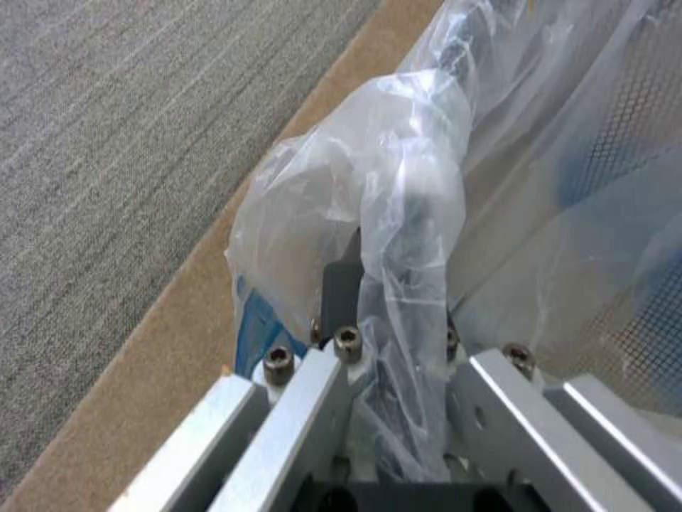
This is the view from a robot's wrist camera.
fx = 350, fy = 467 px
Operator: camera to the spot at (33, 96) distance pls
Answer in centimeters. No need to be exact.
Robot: 54 centimeters
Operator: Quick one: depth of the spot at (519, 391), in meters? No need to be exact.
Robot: 0.08 meters
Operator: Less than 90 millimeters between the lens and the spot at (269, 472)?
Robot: yes
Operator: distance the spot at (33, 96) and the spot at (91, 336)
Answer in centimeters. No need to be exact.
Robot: 34 centimeters
